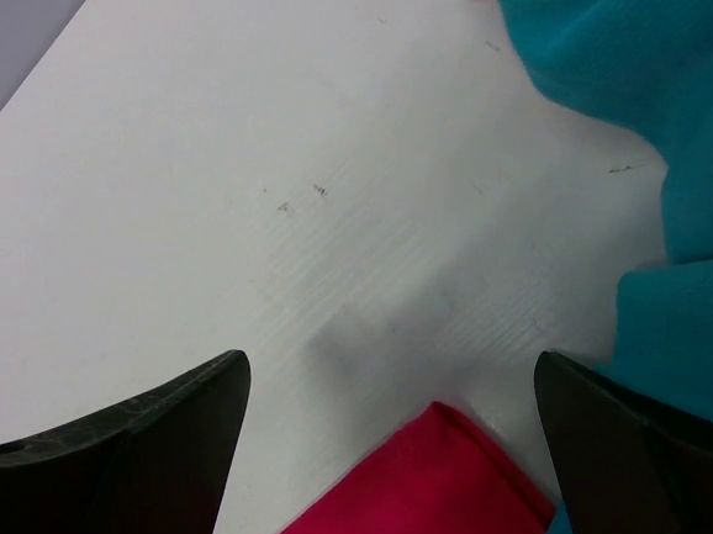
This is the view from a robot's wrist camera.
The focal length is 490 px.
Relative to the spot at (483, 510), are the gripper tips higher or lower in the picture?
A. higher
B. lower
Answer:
A
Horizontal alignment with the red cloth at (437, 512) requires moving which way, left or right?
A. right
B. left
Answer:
A
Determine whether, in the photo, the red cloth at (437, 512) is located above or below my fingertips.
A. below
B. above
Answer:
A
